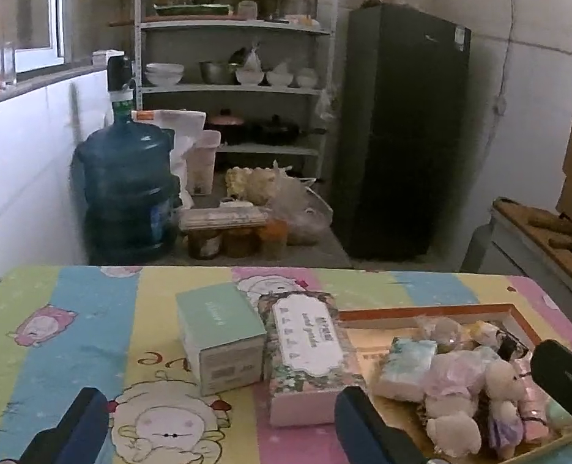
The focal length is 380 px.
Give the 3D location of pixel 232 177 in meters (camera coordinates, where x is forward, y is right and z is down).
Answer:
(1.606, -0.227, -0.237)

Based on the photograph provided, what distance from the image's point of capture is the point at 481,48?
5.958 ft

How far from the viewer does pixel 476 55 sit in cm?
186.4

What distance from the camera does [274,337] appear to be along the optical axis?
342mm

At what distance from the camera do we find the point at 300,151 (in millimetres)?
2076

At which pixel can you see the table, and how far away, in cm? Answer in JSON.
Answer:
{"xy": [117, 331], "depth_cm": 39.3}

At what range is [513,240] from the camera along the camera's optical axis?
1149 mm

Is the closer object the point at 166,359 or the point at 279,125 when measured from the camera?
the point at 166,359

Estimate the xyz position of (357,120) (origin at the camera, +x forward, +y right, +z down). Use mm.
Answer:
(2008, 408, -625)

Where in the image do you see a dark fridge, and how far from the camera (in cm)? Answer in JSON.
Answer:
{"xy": [402, 135], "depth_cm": 191.2}

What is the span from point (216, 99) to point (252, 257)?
4.276 ft

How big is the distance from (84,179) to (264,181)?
61.7 centimetres

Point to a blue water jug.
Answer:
(130, 190)

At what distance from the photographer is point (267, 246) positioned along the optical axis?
1103mm

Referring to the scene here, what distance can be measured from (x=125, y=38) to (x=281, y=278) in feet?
6.40

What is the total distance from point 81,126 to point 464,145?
6.737ft

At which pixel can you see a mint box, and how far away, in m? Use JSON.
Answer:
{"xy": [221, 334], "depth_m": 0.321}

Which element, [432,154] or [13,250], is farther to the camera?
[432,154]

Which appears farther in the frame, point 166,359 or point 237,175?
point 237,175

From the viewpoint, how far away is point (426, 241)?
2.25 metres

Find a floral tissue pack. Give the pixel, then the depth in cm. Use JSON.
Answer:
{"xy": [304, 355], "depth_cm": 31.9}

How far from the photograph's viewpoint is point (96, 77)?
41.97 inches
